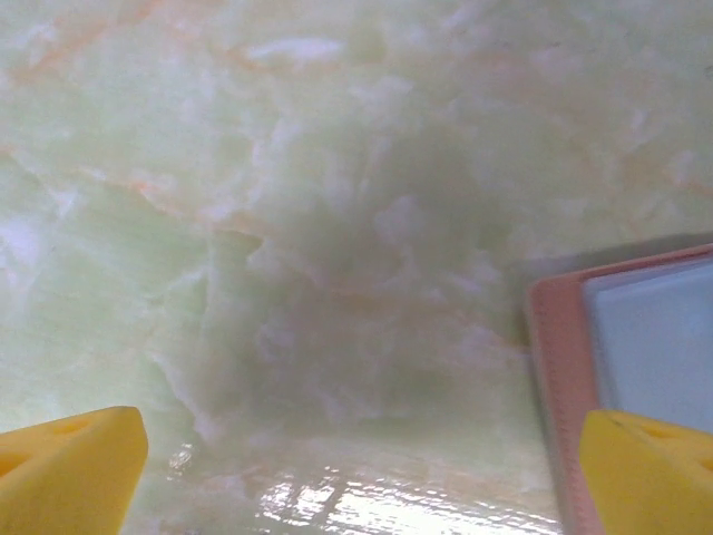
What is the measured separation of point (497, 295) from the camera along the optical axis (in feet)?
0.446

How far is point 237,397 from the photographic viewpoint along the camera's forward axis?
0.133m

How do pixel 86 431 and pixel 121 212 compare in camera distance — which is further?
pixel 121 212

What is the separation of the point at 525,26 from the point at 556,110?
0.096 feet

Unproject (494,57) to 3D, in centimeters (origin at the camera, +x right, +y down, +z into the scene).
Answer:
(4.4, -6.7, 13.9)

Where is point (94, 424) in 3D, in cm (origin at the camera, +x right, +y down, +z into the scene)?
(-4.8, 2.9, 8.0)

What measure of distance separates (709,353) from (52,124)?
8.53 inches

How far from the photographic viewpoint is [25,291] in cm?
13.4

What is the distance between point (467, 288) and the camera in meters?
0.136

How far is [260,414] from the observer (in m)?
0.133

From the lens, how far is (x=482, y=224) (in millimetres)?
137

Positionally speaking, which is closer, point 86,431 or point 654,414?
point 86,431

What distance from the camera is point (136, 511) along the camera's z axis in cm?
13.1

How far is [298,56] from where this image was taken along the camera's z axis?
0.453ft

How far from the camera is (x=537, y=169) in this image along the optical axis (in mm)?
138

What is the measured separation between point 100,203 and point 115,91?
0.036 meters

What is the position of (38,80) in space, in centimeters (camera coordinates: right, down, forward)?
(-10.0, -5.9, 13.6)

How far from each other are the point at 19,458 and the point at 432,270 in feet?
0.349

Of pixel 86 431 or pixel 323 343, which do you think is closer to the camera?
pixel 86 431

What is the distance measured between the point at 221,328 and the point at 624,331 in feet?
0.411

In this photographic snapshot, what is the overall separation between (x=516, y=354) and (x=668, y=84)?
0.329 feet
